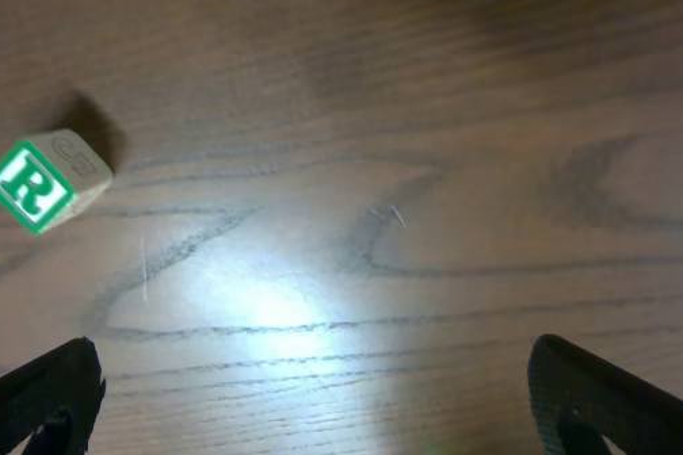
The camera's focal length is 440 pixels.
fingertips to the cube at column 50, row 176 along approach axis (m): 0.09
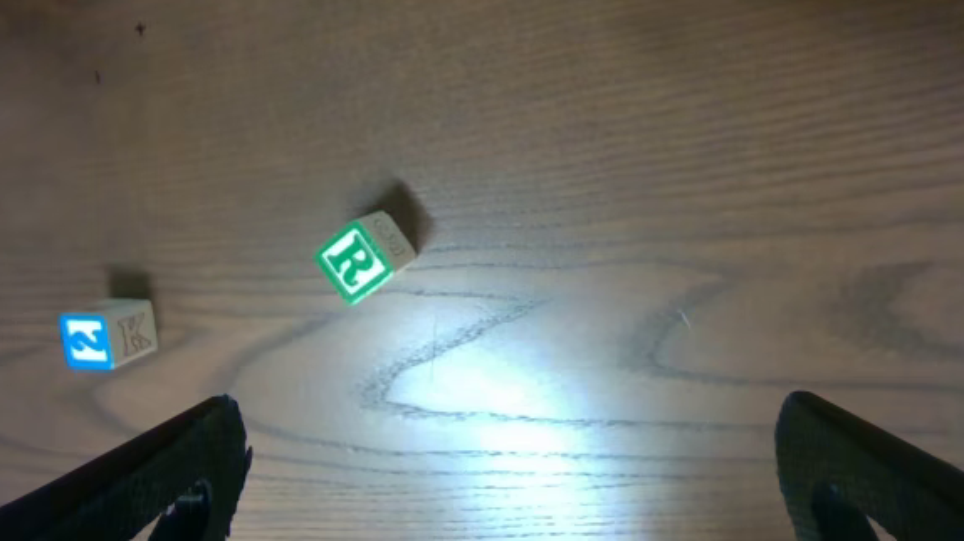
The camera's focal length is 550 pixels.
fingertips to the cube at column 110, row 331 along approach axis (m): 0.16
